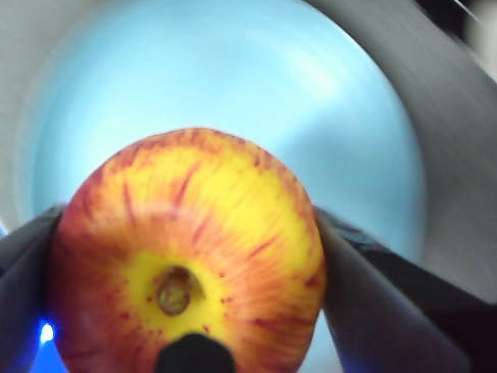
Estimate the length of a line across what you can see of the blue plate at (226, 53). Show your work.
Physical span ≈ 20.6 cm
Opposite edges: (37, 89), (410, 126)
Apparent span = √((410 − 37)² + (126 − 89)²) = 375 px
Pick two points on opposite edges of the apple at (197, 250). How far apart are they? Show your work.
Physical span ≈ 6.4 cm
Opposite edges: (50, 250), (321, 250)
Apparent span = 321 − 50 = 271 px
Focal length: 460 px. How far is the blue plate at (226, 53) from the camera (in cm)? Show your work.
Depth = focal length × physical span / apparent span = 460 × 20.6 / 375 = 25.3 cm
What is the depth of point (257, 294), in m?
0.097
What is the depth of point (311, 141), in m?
0.241
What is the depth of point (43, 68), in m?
0.282
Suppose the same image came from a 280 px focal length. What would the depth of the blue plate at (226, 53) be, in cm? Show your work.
Depth = focal length × physical span / apparent span = 280 × 20.6 / 375 = 15.4 cm
